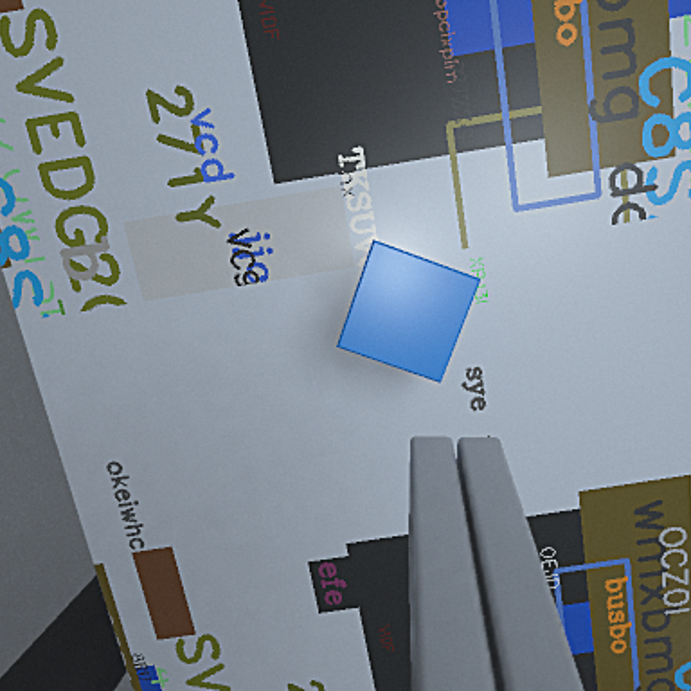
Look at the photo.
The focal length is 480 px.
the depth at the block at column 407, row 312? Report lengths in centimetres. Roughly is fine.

Its depth is about 19 cm.

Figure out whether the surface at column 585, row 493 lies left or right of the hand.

Right for the surface at column 585, row 493.

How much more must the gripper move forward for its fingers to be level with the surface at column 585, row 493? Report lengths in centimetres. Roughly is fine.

14 cm more.

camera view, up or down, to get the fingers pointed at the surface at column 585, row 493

Down, as the camera sees it.

